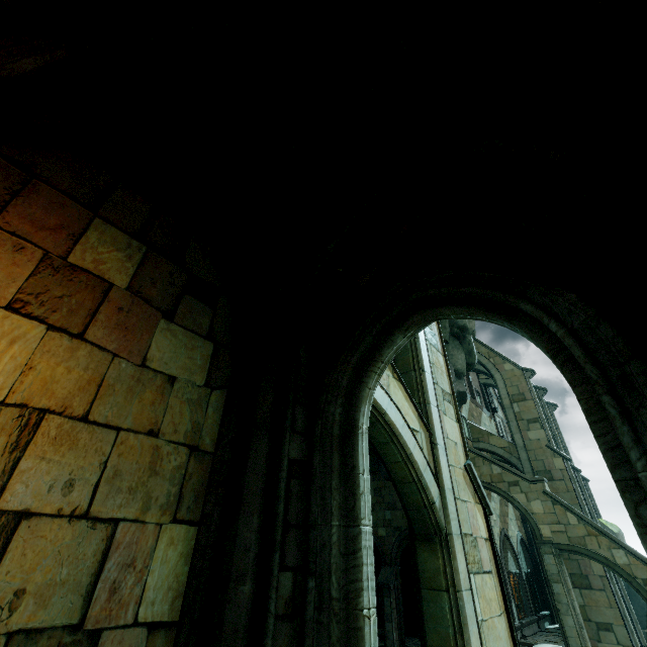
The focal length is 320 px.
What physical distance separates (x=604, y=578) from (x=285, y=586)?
23.8 metres

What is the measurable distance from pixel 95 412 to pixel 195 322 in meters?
1.59

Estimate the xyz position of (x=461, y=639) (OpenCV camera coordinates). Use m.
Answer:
(2.26, 5.18, 5.30)

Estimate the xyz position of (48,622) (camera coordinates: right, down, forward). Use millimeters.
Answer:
(-2052, 2226, 2410)

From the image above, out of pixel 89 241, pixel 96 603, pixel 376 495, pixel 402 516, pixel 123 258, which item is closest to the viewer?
pixel 96 603

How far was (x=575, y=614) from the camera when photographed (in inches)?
583

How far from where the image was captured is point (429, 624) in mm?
5566

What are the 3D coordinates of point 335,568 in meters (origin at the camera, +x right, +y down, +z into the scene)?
(0.12, 2.55, 3.37)

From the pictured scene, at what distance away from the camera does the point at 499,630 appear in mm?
6395

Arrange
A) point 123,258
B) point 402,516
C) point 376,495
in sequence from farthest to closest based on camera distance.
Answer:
1. point 376,495
2. point 402,516
3. point 123,258

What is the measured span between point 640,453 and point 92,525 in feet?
14.3

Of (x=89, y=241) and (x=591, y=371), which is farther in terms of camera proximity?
(x=89, y=241)

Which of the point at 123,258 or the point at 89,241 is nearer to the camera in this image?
the point at 89,241

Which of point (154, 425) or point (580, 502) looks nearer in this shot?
point (154, 425)

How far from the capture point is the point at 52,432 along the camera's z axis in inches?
111

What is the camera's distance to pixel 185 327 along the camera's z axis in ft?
13.8

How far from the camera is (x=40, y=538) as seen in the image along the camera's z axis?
254 cm

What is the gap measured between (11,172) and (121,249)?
3.79 ft

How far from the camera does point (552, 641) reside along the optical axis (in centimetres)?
1858

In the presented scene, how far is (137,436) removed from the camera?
3322 mm

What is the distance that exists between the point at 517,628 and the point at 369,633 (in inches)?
907

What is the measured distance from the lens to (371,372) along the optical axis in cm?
457

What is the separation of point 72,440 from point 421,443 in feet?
19.5
